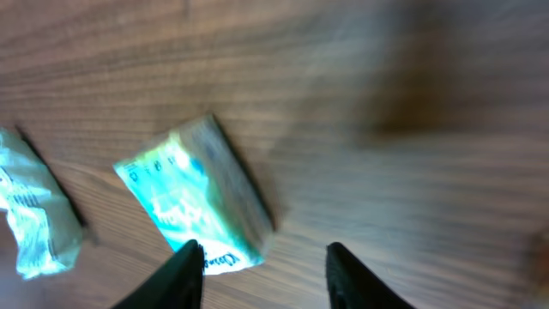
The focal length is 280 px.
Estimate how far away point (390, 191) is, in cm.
11.7
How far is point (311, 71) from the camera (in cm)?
10.9
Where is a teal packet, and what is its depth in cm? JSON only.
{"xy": [185, 179], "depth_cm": 12.0}
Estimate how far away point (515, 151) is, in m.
0.094
